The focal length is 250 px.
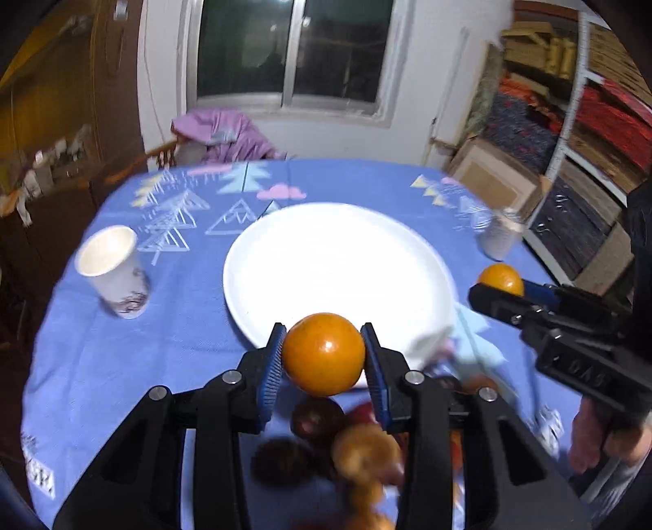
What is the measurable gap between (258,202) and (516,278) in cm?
38.0

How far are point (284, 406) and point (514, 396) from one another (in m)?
0.259

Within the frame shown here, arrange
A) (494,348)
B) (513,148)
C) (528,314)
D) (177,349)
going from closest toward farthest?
(528,314) < (177,349) < (494,348) < (513,148)

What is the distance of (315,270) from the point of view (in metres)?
0.300

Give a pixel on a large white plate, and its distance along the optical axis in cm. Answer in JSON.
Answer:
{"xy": [326, 261], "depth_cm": 31.3}

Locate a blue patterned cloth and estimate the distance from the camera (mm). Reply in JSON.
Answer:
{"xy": [122, 367], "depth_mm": 175}

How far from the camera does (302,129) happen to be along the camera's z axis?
1.187m

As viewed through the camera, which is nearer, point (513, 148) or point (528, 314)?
point (528, 314)

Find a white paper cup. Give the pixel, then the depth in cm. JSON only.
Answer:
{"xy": [114, 271], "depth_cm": 16.9}

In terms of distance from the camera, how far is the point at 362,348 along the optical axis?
0.103 m

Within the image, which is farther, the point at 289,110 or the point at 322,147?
the point at 322,147

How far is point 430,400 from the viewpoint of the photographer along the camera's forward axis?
0.062 meters

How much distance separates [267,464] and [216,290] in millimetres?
192

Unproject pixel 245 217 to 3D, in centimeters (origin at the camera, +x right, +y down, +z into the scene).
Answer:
(-11.8, -7.9, 37.0)

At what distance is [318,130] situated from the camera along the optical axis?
1.203 m

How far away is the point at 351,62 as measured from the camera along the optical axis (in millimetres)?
1047

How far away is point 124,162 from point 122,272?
1.055 meters

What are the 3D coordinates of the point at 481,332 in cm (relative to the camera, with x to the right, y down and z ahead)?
(20.5, 8.2, 26.7)

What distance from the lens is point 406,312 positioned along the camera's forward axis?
0.270m

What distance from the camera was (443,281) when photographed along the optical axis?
0.278m
